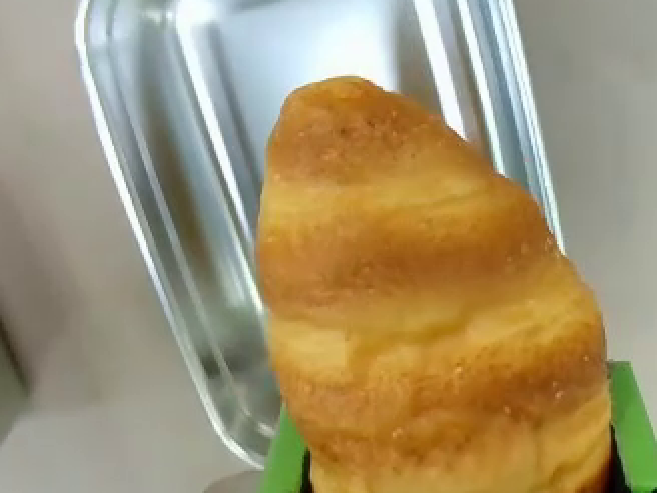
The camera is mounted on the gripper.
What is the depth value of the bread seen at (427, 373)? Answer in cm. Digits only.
10
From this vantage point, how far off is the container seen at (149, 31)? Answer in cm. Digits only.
24
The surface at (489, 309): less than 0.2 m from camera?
yes
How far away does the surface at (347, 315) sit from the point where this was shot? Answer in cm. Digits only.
11
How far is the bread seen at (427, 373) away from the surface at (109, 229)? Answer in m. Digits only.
0.21
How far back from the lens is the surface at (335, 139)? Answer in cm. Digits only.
11
